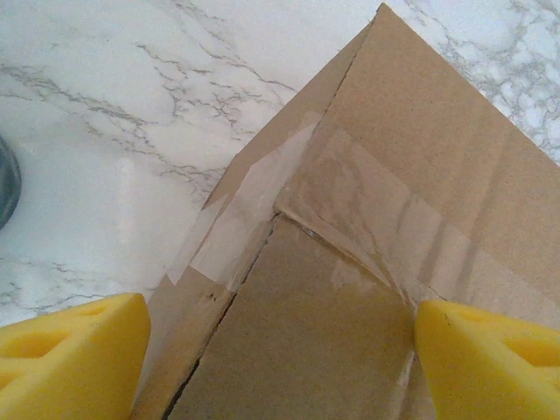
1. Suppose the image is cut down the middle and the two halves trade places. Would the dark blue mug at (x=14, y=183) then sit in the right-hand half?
Yes
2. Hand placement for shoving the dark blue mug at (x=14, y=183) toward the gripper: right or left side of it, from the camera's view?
Left
